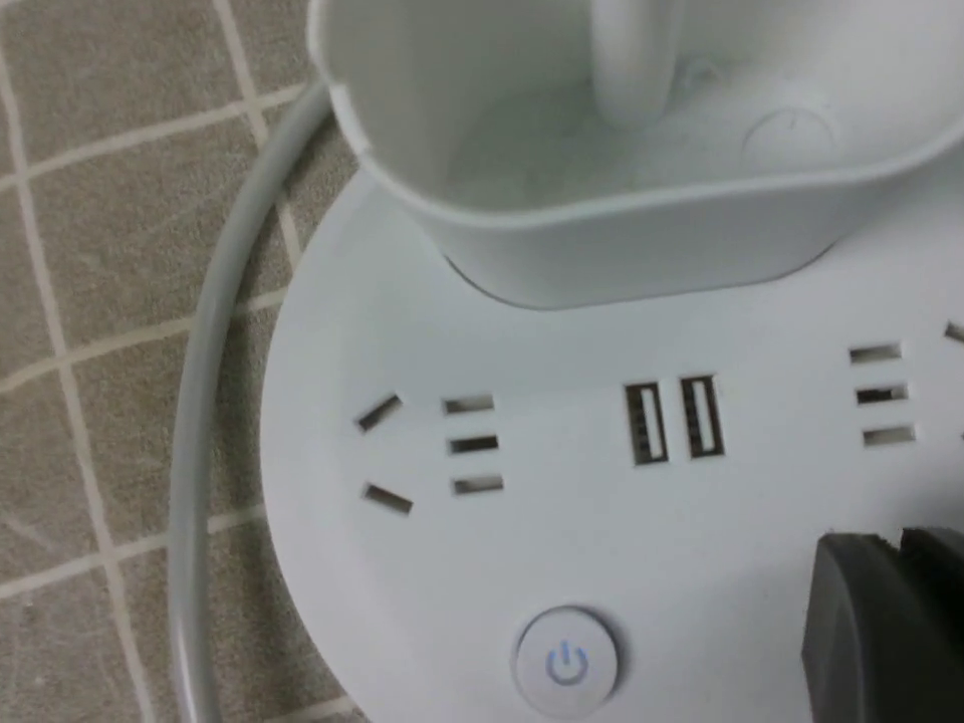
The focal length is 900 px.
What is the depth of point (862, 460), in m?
0.138
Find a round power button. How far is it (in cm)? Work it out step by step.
Position in the image: (565, 656)
Edge pixels: (519, 640), (613, 687)
Size in pixels = √((613 − 519)² + (687 − 640)²) = 105 px
Actual size ≈ 1.5 cm
Distance = focal length × actual size / size in pixels = 900 × 1.5 / 105 = 12.9 cm
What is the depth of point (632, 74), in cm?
13.2
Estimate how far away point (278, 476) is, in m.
0.146
